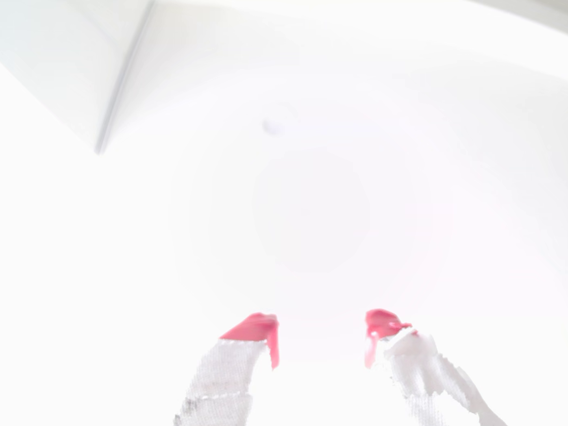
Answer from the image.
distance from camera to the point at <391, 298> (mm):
235
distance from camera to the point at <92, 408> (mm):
227
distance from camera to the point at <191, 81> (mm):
254
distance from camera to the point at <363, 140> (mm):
249
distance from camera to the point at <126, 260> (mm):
238
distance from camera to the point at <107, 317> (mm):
234
